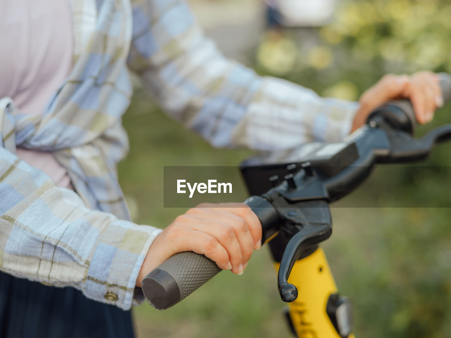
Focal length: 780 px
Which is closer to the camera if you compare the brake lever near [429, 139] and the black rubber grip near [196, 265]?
The black rubber grip
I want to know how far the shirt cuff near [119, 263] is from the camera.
Approximately 603 mm
